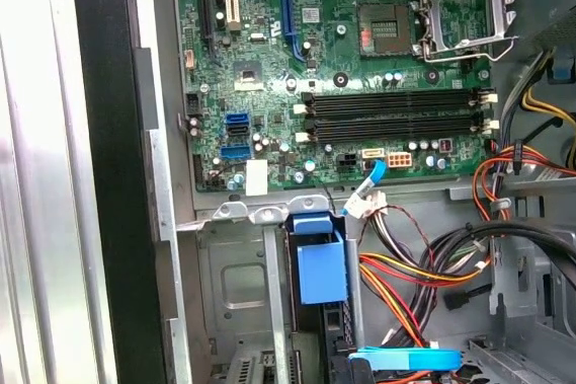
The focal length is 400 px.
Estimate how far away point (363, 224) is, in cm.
33.4
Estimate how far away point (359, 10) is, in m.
0.317
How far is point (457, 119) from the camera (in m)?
0.325
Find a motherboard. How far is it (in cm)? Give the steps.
Location: (311, 85)
Edge pixels: (185, 86), (489, 69)
Span in pixels = √((489 − 185)² + (86 − 69)²) = 304 px
Real span ≈ 24.5 cm
Depth = focal length × real span / span in pixels = 400 × 24.5 / 304 = 32.2 cm
